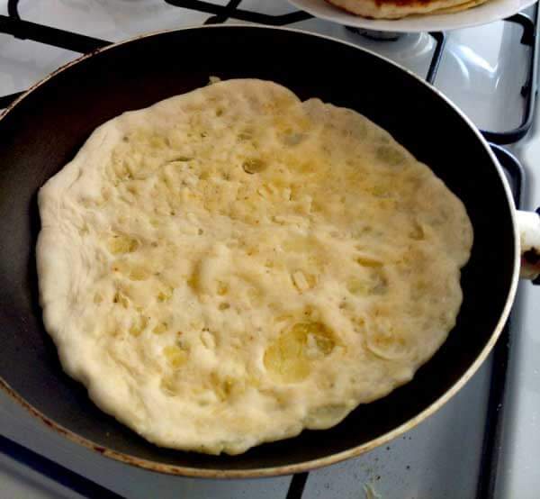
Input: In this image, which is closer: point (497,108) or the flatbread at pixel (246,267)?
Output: the flatbread at pixel (246,267)
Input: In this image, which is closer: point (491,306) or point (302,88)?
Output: point (491,306)
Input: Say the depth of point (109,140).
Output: 47.6 centimeters
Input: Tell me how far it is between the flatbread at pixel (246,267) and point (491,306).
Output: 11.7 centimeters
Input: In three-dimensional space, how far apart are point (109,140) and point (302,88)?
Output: 11.7 centimeters
